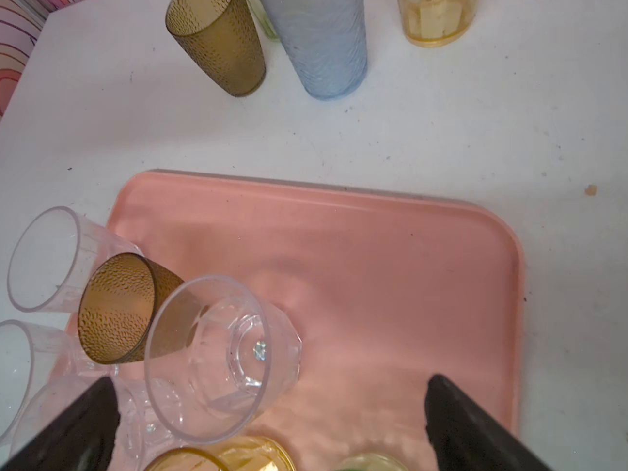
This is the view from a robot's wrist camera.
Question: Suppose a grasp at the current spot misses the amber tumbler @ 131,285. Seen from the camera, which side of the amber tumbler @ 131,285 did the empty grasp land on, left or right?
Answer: right

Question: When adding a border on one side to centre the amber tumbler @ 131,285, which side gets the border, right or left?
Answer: left

